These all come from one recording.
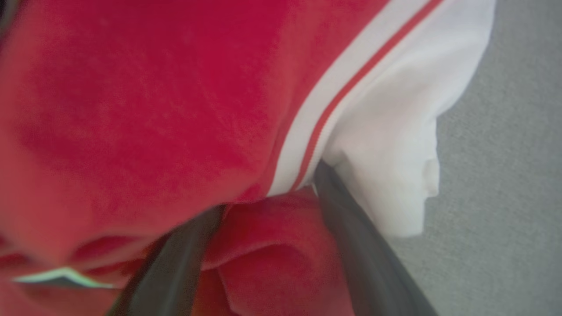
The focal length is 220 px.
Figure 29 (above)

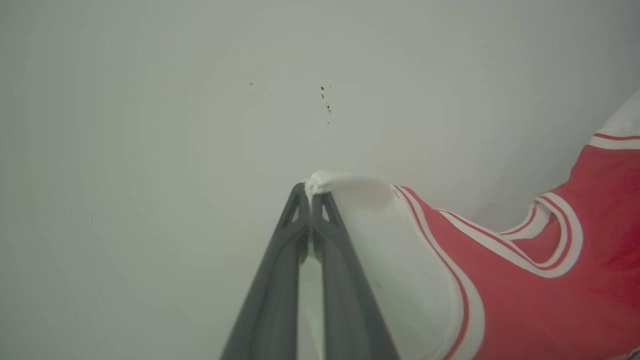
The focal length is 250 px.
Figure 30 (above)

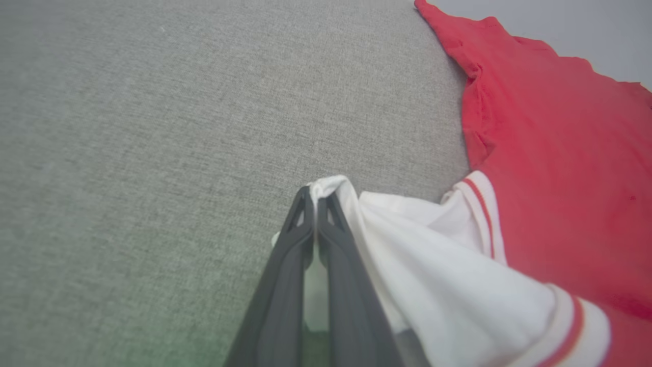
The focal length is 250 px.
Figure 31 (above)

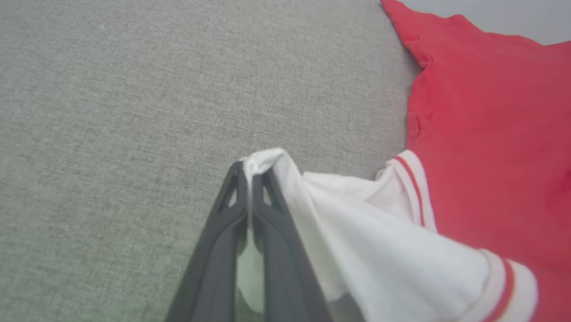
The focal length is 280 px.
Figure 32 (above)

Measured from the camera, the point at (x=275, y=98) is 175 mm away.
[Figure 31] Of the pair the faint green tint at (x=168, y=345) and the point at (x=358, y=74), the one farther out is the point at (x=358, y=74).
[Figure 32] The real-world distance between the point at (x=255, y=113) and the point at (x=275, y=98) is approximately 20 mm.
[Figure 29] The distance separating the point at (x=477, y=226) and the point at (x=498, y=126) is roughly 51 mm.
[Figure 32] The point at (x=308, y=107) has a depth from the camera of 178 mm.
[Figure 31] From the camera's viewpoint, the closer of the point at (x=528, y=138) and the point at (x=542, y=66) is the point at (x=528, y=138).
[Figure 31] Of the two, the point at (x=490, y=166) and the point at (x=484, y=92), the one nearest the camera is the point at (x=490, y=166).
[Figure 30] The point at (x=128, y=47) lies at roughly 303 mm from the camera.
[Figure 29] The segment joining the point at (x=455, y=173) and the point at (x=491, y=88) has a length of 43 mm.
